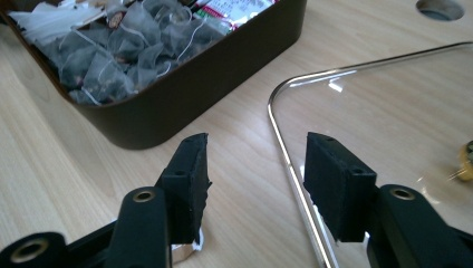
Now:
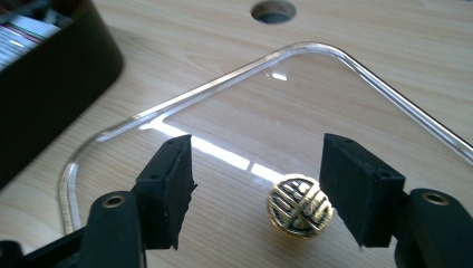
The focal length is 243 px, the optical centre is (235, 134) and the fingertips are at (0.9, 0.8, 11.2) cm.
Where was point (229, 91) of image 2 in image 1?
[397, 69]
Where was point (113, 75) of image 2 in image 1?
[295, 37]
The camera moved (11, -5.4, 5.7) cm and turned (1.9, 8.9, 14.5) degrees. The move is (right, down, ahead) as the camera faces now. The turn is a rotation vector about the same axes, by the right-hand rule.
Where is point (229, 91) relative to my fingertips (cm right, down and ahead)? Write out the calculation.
Same point in image 1: (397, 69)
Lens distortion: small
Without the rotation = (397, 69) rotated by (-1.9, -8.9, -14.5) degrees = (328, 52)
Parallax in x = 328 - 229 = 99 px
Pixels from centre = 328 - 235 = 93 px
Depth = (focal length * move right - pixels from centre * move ahead) / parallax = (243 * 11 - 93 * 5.7) / 99 = (2673 - 530.1) / 99 = 2142.9 / 99 = 21.6 cm
Right of the camera = (x - centre x) * depth / focal length = (229 - 235) * 21.6 / 243 = -0.5 cm
Down from the camera = (y - centre y) * depth / focal length = (91 - 134) * 21.6 / 243 = -3.8 cm
From the fingertips = (right, down, depth) - fingertips = (-0.5, -3.8, 21.6) - (0.9, 0.8, 11.2) = (-1.4, -4.6, 10.4) cm
Would closing now pinch that exact spot? no
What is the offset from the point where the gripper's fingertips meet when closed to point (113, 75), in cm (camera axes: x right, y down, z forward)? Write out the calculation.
Same point in image 1: (295, 37)
Lens distortion: small
Without the rotation = (295, 37) rotated by (-1.9, -8.9, -14.5) degrees = (232, 41)
Parallax in x = 232 - 113 = 119 px
Pixels from centre = 232 - 235 = -3 px
Depth = (focal length * move right - pixels from centre * move ahead) / parallax = (243 * 11 - (-3) * 5.7) / 119 = (2673 - (-17.1)) / 119 = 2690.1 / 119 = 22.6 cm
Right of the camera: about -11.5 cm
Down from the camera: about -5.6 cm
From the fingertips = (right, down, depth) - fingertips = (-11.5, -5.6, 22.6) - (0.9, 0.8, 11.2) = (-12.4, -6.4, 11.4) cm
Would closing now pinch that exact spot? no
